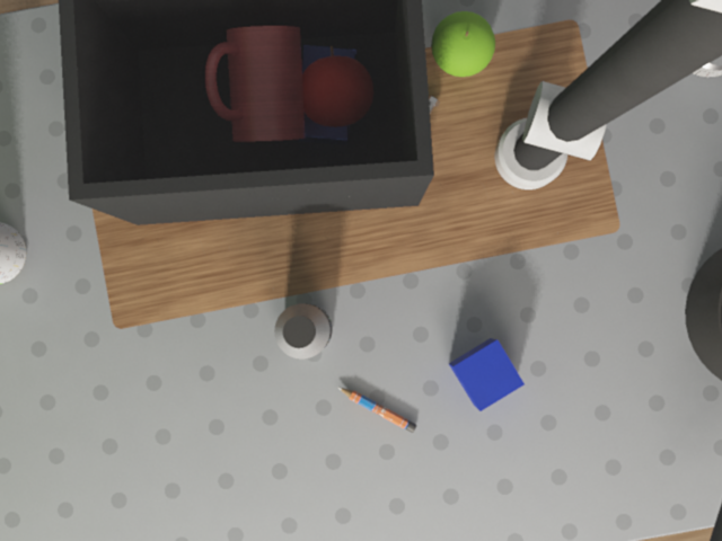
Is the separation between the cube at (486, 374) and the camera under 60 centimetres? nope
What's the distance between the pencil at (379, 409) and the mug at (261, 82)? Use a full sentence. The Euclidean distance from the pencil at (379, 409) to the mug at (261, 82) measures 35.4 centimetres.
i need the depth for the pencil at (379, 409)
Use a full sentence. From the look of it, the pencil at (379, 409) is 93.2 centimetres from the camera.
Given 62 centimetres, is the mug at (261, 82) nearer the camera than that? nope
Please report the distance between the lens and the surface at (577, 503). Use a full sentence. The distance between the lens and the surface at (577, 503) is 93.6 centimetres.
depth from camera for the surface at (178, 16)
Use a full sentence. The z-distance from the camera to the surface at (178, 16) is 85.9 centimetres.
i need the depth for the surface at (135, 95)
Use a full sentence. From where the picture was taken, the surface at (135, 95) is about 93.1 centimetres away.
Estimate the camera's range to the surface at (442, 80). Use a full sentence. In this image, the depth of the surface at (442, 80) is roughly 95.6 centimetres.
